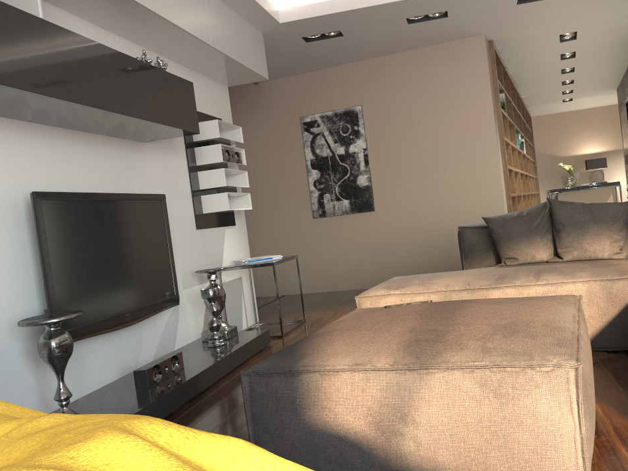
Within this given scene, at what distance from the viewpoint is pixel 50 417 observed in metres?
0.47

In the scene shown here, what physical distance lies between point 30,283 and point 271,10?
2961mm

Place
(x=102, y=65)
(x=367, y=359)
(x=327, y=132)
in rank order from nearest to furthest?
1. (x=367, y=359)
2. (x=102, y=65)
3. (x=327, y=132)

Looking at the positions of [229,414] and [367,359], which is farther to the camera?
[229,414]

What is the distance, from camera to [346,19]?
4987 mm

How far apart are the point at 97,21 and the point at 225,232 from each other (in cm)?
191

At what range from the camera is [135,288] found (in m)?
3.31

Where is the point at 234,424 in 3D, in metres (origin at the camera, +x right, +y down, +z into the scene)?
(-0.34, 0.82, 2.58)

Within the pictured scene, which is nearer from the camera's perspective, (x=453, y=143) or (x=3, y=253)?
(x=3, y=253)

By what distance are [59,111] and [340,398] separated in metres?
1.87

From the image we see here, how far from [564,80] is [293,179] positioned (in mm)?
4819

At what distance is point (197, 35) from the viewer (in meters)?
3.87

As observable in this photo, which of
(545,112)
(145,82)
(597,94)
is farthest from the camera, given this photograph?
(545,112)

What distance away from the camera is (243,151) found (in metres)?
4.85

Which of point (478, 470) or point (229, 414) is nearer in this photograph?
point (478, 470)

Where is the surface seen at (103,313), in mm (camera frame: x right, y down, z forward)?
(-1042, 388, 3029)

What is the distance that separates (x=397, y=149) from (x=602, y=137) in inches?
308

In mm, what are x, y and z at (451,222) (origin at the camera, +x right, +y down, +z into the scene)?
(1454, -141, 6089)

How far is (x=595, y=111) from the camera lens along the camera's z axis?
1198 cm

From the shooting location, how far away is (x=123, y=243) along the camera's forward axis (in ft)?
10.7

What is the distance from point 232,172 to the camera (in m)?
4.73

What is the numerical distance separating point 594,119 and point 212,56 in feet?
33.7

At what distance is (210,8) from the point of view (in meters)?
4.11
